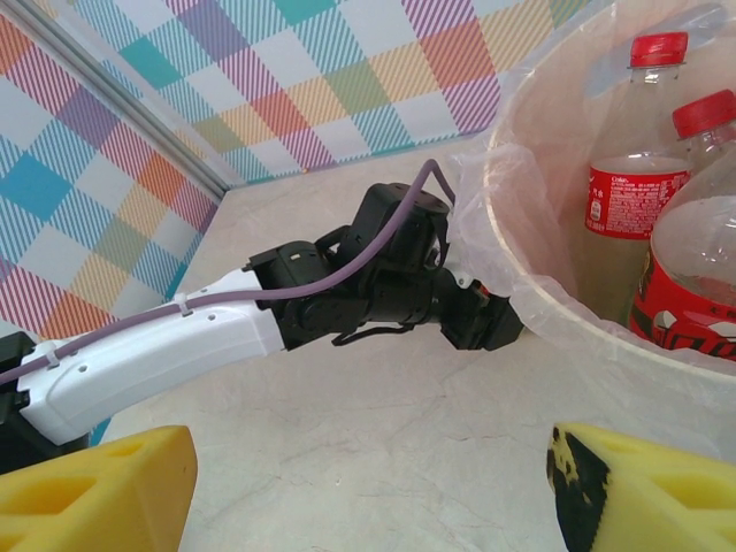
1. I need the distance from the fingertips to the red cap at 665,48. A rough figure will do.
0.31 metres
2. Quick sanity check: is the red label at 625,201 closer than 0.17 metres to the end effector tips?
Nope
3. Test item: indicate whether the bin at 518,229 is located left or right of the gripper.
Right
4. how much further does the gripper need to advance to be level with the bin at 518,229
A rough figure will do.
0.17 metres
